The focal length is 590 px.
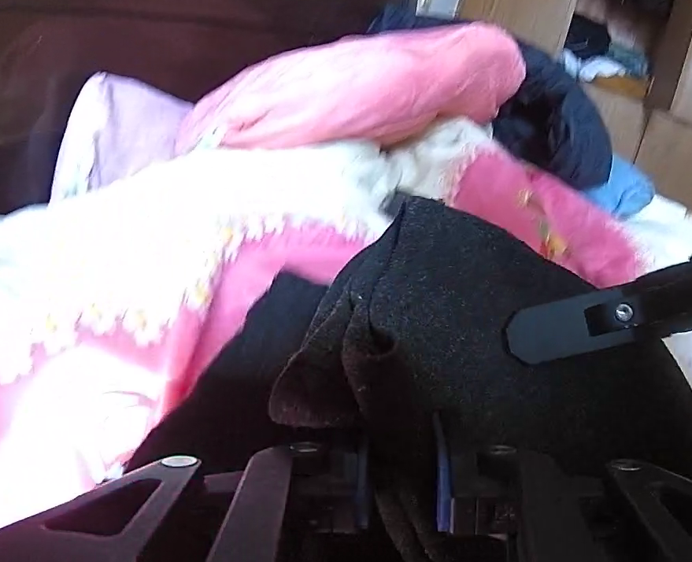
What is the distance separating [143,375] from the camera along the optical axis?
239 millimetres

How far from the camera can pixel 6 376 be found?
0.20m

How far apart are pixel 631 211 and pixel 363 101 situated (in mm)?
611

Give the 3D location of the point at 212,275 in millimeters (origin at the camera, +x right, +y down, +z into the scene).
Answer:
(-70, -3, 300)

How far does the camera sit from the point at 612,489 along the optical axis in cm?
8.2

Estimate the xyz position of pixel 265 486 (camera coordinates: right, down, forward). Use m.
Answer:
(-0.013, 0.031, 0.086)

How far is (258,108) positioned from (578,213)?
18.46 inches

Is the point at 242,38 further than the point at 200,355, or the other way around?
the point at 242,38

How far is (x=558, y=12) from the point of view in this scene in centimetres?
205.9

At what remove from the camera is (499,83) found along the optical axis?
77.2 cm

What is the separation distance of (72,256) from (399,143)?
49.8 cm

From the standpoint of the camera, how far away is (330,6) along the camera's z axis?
92.8cm

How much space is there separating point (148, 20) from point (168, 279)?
0.39m

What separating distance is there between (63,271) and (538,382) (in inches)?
9.76

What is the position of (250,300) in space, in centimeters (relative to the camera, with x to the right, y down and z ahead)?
(-5.0, 1.0, 30.3)

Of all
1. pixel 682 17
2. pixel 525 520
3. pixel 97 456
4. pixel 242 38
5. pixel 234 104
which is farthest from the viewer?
pixel 682 17

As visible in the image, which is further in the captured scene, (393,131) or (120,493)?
(393,131)

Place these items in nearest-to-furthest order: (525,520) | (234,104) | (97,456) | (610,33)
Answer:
(525,520) → (97,456) → (234,104) → (610,33)

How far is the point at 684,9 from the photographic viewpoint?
5.982 feet

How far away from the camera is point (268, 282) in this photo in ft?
1.05

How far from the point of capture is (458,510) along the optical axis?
9.4 cm

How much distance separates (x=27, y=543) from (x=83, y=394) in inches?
6.46

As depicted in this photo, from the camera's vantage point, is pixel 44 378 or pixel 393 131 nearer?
pixel 44 378
